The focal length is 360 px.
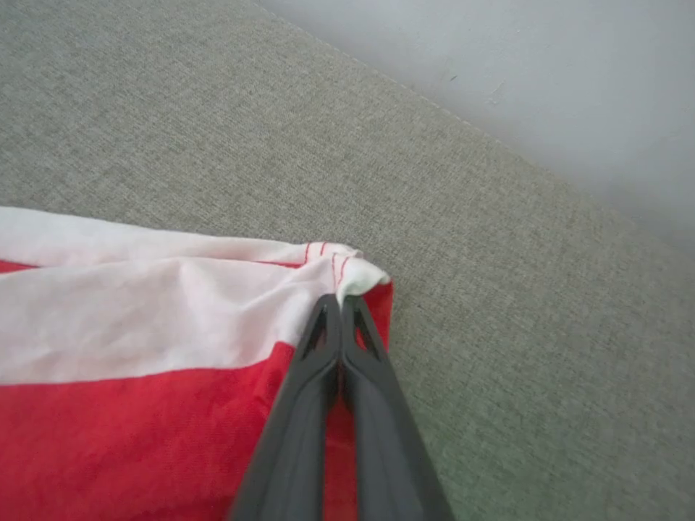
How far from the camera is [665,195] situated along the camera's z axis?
0.245 meters

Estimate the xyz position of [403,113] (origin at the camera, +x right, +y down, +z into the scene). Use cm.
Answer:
(2.8, -7.3, 18.3)

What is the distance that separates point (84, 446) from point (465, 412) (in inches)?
4.58

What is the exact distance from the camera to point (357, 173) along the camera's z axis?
157 mm

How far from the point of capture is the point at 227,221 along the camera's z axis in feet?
0.435

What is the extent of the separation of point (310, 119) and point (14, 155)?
0.384 ft

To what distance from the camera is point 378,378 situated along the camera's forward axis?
7.3cm

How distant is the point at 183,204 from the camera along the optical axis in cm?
13.3

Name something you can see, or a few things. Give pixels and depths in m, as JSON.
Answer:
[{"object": "pale wall", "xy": [567, 87], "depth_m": 0.236}]

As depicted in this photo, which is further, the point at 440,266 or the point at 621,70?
the point at 621,70

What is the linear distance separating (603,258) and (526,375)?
74mm

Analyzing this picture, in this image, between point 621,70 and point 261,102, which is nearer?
point 261,102

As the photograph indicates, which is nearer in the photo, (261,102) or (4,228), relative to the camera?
(4,228)

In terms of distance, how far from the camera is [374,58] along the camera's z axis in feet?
0.995

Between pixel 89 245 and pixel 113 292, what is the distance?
20 mm

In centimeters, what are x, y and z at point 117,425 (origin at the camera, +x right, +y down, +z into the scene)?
(-6.7, 4.8, 9.9)

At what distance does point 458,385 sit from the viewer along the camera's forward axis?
0.121 m

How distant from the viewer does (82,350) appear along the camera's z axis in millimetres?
109
